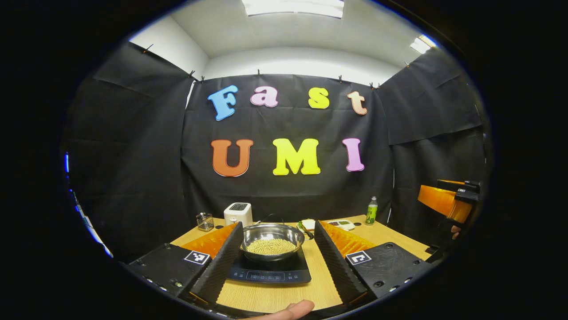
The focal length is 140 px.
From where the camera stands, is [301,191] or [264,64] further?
[264,64]

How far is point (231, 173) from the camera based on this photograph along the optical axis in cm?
94.3

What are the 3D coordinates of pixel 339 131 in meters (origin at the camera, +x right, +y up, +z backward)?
(0.454, 0.278, -1.045)

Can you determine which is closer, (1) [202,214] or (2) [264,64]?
(1) [202,214]

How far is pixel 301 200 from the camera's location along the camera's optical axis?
0.96 metres

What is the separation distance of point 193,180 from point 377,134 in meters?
1.56

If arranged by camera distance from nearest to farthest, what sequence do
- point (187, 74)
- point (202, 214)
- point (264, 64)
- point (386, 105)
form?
point (202, 214)
point (187, 74)
point (386, 105)
point (264, 64)

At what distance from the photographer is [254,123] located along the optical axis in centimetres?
103.2

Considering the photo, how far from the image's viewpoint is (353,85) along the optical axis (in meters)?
1.12

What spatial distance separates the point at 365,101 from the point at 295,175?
105.8 cm

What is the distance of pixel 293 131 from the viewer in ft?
3.46

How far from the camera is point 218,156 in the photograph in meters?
0.94

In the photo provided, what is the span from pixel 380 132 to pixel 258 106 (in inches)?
43.04

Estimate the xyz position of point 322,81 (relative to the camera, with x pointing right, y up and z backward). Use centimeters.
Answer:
(38.3, 88.3, -113.0)

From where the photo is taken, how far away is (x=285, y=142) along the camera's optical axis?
3.387 ft

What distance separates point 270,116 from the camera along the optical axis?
1.06 meters

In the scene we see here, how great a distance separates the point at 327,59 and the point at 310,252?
2.31m

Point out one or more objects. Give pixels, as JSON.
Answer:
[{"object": "black induction cooktop", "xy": [268, 273]}]
